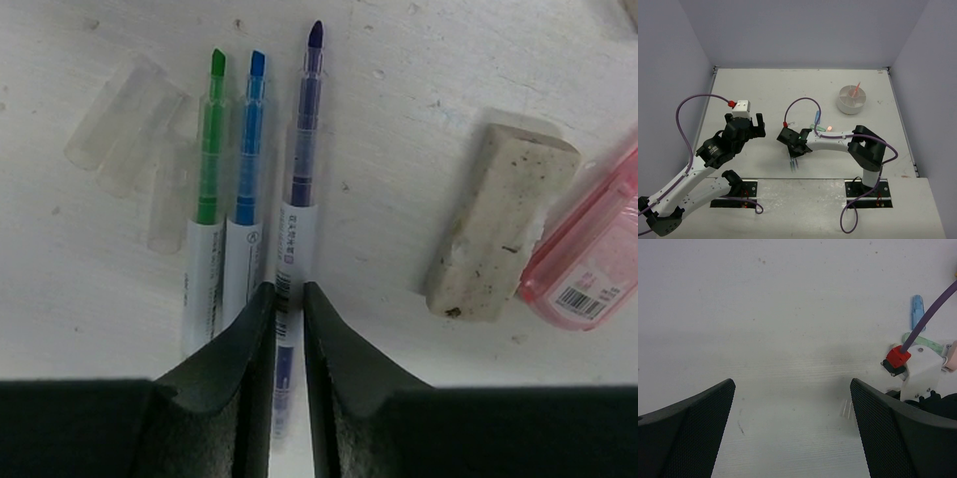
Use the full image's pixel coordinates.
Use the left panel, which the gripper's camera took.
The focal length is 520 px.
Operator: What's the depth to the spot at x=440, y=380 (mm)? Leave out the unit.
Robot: 175
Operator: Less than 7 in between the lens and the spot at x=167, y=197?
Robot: Yes
